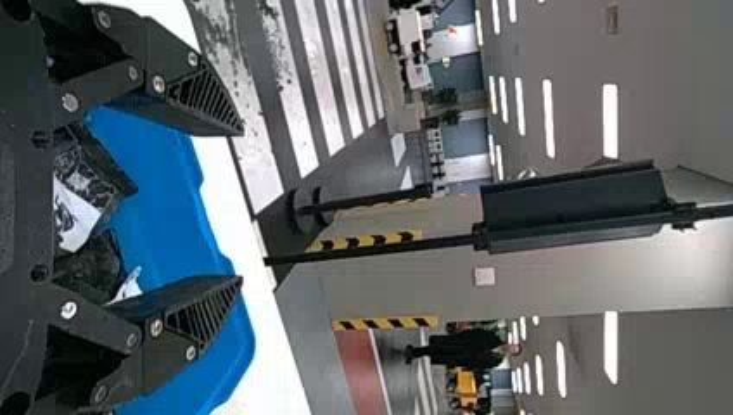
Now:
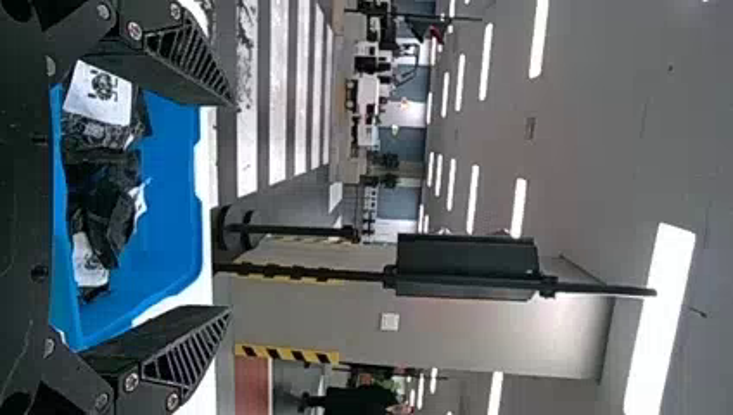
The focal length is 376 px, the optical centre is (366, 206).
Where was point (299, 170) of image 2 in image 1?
[357, 132]
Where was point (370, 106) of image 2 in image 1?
[415, 43]
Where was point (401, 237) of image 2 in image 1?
[486, 189]
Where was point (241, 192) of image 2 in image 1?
[303, 172]
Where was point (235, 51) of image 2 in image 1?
[261, 25]
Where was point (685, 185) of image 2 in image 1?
out of view
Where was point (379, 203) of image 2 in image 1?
[444, 143]
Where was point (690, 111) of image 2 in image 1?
out of view
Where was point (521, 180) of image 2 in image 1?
[609, 86]
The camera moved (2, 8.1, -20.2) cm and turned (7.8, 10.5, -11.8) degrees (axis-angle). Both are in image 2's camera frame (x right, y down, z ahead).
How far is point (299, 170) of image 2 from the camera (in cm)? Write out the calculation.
Same point in image 1: (357, 132)
Lens distortion: small
With the camera's turn undone = (357, 132) rotated by (-7.8, -10.5, 11.8) degrees = (298, 176)
Disparity in y = 176 - 170 = 6 px, too small to triangulate
Depth: about 462.5 cm
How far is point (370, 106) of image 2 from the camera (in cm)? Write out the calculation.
Same point in image 1: (415, 43)
Lens distortion: small
With the camera's turn undone = (415, 43) rotated by (-7.8, -10.5, 11.8) degrees = (371, 108)
Disparity in y = 108 - 106 = 2 px, too small to triangulate
Depth: about 892.4 cm
